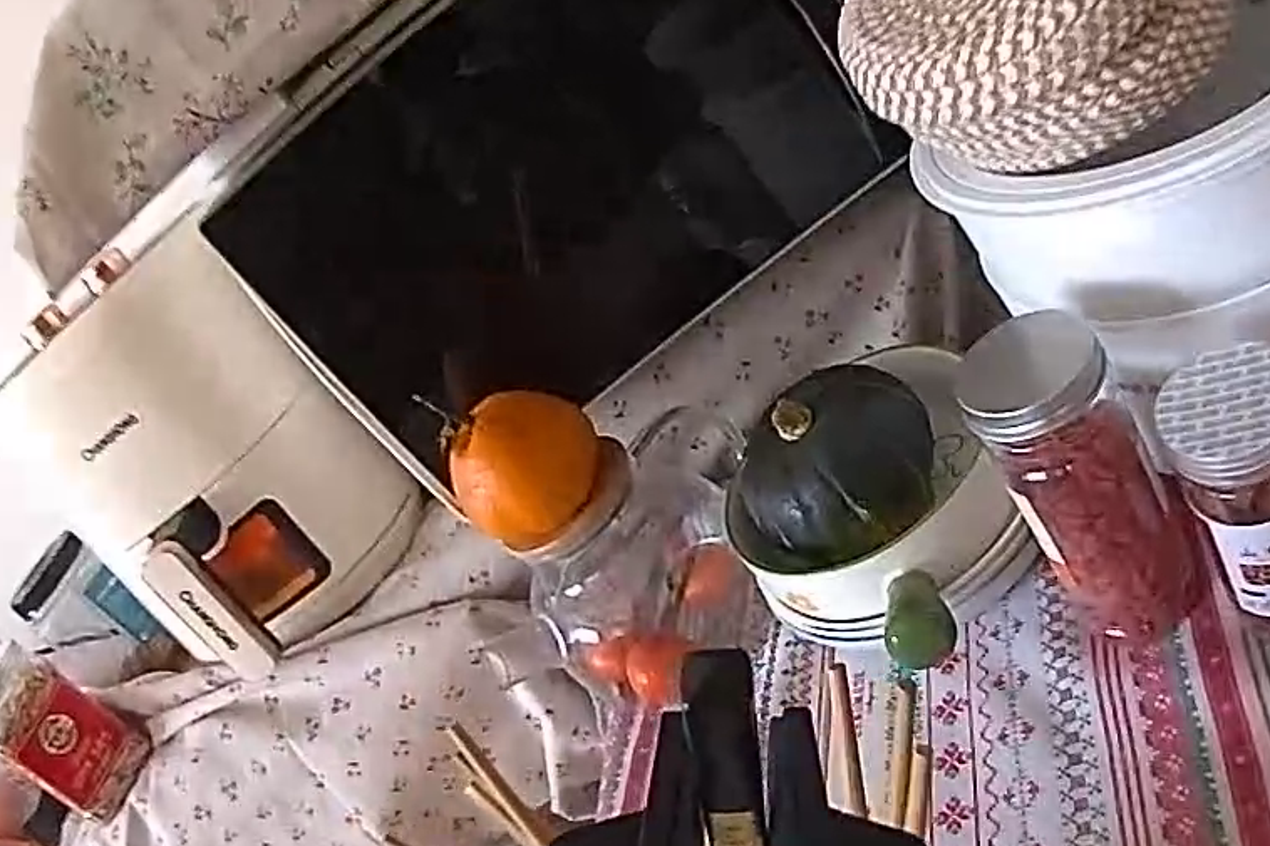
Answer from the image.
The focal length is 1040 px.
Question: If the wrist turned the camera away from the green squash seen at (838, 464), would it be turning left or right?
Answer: Left

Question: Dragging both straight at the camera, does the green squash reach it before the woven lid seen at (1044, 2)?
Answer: No

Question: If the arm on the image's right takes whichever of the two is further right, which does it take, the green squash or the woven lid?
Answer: The woven lid

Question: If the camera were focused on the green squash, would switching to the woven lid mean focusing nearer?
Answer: Yes

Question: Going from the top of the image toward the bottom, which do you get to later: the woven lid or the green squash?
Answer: The green squash

